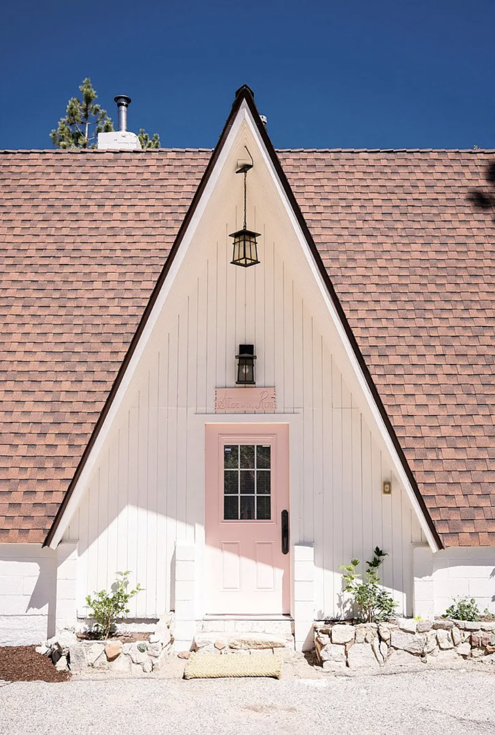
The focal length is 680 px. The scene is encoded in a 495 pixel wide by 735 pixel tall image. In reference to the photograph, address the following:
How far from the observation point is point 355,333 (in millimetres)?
8227

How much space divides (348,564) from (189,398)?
2582 mm

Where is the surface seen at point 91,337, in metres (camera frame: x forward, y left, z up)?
(8.22, 1.90, 0.36)

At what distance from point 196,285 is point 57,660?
430 cm

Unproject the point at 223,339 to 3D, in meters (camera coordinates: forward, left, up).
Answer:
(7.99, 0.28, 0.33)

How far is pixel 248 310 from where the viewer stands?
8.05 m

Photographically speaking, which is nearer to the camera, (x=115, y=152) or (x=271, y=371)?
(x=271, y=371)

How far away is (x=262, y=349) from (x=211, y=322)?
692 mm

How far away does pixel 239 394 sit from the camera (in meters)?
7.81

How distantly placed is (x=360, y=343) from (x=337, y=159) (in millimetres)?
3727

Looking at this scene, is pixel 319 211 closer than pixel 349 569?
No

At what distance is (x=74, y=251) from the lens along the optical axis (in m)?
9.15

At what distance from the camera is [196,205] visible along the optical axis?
6.89 meters

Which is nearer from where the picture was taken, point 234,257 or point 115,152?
point 234,257

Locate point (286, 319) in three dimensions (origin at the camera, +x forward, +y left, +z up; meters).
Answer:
(7.99, -0.46, 0.56)

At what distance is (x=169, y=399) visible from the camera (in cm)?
783

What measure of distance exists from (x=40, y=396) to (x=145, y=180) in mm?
4007

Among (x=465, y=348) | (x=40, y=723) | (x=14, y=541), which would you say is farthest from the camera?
(x=465, y=348)

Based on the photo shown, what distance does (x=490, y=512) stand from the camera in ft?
23.4

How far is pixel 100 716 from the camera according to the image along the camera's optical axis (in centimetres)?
570

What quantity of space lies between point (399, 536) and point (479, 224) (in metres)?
4.70

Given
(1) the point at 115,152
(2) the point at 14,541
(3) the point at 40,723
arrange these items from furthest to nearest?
(1) the point at 115,152 > (2) the point at 14,541 > (3) the point at 40,723

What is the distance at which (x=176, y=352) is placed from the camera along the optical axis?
794 cm
